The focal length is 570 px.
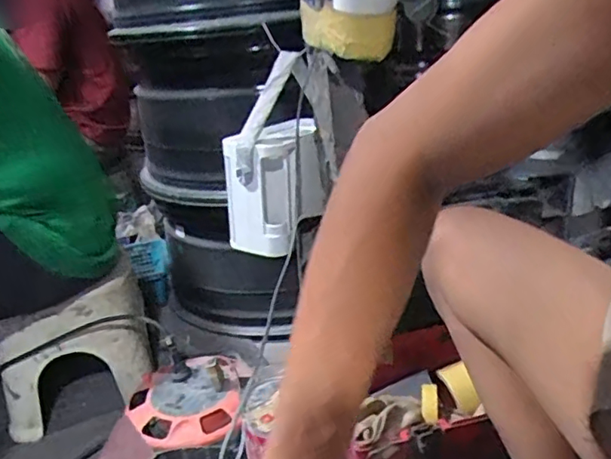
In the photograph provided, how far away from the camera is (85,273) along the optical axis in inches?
32.43

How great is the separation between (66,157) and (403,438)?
97.4 cm

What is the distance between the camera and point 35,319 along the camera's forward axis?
2.736 ft

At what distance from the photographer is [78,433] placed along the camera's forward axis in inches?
34.79

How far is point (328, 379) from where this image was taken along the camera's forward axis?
359 mm

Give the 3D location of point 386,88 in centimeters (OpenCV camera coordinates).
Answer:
(11.5, -19.9, 80.9)

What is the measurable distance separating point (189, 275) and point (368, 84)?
569 millimetres

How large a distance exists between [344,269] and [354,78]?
44.1cm

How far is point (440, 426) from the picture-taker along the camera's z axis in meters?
0.67

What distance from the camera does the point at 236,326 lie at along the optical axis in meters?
1.12

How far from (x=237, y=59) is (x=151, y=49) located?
143 millimetres

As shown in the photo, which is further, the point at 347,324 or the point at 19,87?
the point at 19,87

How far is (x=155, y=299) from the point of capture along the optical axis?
1161 millimetres

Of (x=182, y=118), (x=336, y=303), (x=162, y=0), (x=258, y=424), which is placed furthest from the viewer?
(x=182, y=118)

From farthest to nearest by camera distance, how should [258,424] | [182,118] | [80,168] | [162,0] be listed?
[80,168] > [182,118] > [162,0] > [258,424]

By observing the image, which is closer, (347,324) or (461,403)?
(347,324)

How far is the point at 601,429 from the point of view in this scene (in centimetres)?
43.2

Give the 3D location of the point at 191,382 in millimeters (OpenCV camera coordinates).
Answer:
(-170, 229, 857)

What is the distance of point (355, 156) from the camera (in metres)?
0.40

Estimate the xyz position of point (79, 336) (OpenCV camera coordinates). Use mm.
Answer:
(-338, 160, 855)

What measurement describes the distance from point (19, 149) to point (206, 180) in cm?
40.5

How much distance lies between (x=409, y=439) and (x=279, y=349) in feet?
1.50

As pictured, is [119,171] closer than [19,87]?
No
